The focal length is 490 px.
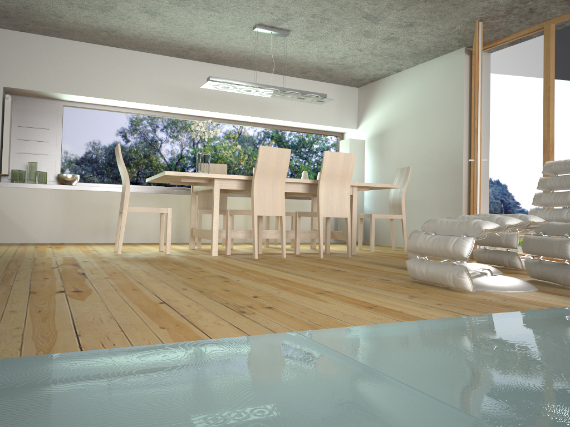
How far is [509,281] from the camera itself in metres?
2.81

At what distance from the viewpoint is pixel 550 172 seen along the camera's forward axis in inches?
180

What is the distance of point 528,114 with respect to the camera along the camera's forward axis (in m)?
20.4

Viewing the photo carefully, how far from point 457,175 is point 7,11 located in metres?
5.28

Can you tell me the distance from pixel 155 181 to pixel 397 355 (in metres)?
4.23

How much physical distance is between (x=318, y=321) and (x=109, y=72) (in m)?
5.29

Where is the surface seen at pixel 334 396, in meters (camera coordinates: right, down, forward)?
(0.11, 0.43, 1.07)

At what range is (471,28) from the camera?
208 inches

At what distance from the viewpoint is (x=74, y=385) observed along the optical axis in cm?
110

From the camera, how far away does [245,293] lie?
245 cm

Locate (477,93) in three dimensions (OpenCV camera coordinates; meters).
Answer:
(1.95, -1.06, 5.00)

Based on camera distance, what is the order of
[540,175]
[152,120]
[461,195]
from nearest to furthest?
[461,195] → [152,120] → [540,175]

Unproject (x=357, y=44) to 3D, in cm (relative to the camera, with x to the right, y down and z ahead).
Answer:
(86, -183, 587)

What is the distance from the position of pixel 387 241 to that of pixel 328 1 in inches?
140

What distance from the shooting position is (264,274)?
326 centimetres

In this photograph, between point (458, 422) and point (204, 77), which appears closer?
point (458, 422)

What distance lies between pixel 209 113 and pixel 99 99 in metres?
1.44

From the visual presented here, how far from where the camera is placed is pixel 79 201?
19.6 feet

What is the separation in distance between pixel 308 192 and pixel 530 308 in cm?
294

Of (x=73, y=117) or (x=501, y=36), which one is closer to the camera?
(x=501, y=36)

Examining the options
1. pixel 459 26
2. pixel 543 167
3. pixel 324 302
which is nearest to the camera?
pixel 324 302

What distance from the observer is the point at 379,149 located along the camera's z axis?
286 inches

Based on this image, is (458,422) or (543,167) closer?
(458,422)
